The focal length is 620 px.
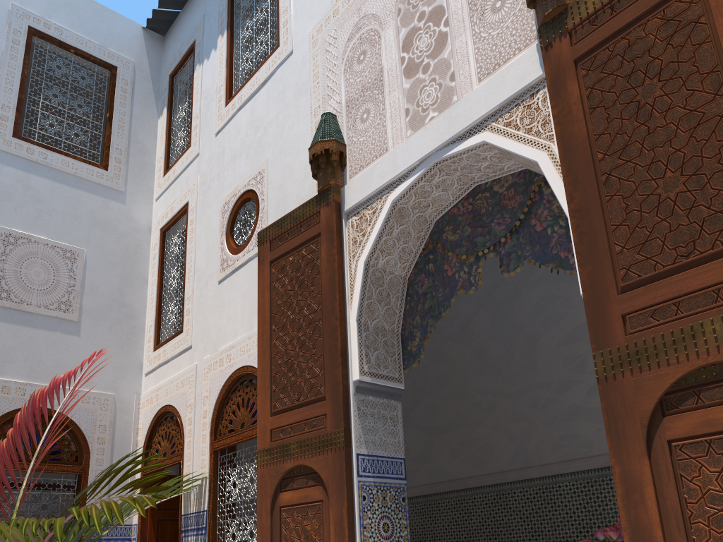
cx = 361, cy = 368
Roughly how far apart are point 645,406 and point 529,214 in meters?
1.07

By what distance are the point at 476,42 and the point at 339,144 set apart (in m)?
0.78

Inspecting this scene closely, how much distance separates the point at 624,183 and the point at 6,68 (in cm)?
442

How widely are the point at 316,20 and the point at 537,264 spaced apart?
7.90 ft

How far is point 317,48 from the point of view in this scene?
10.7 feet

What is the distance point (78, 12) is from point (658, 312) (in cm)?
512

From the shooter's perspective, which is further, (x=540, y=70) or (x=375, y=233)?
(x=375, y=233)

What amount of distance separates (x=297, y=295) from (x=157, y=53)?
3616 mm

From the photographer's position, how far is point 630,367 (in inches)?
63.0

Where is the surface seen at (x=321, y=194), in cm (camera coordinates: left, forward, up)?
(18, 286, 81)

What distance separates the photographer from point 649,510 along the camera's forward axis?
1510 millimetres

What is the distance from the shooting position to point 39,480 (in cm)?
630

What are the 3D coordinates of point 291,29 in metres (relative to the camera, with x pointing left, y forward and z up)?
(0.40, 3.52, 1.93)

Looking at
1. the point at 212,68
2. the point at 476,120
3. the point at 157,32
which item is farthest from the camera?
the point at 157,32

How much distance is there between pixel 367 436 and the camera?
2.54m

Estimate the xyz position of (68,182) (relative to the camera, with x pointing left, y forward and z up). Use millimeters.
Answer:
(2089, 4403, 1327)

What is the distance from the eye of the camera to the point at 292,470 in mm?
2659

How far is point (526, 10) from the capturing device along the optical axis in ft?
7.13

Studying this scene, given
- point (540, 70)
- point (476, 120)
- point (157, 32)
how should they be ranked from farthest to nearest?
point (157, 32), point (476, 120), point (540, 70)

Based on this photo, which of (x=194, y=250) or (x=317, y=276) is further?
(x=194, y=250)

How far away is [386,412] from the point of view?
8.70 ft

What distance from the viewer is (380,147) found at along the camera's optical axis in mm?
2692

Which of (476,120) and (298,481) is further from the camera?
(298,481)
